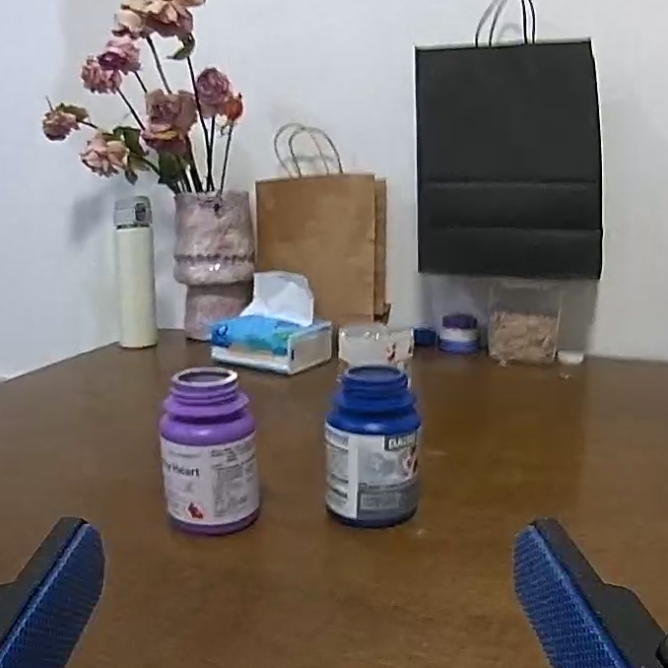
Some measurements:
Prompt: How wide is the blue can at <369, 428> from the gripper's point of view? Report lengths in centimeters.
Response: Approximately 5.8 centimeters.

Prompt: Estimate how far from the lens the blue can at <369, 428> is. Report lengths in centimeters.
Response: Approximately 37.5 centimeters.

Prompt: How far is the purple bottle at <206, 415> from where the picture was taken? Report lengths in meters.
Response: That's 0.361 meters.

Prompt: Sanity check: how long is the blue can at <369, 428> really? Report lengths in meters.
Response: close to 0.105 meters

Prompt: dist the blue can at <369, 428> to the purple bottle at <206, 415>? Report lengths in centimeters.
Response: About 10.1 centimeters, straight-line.

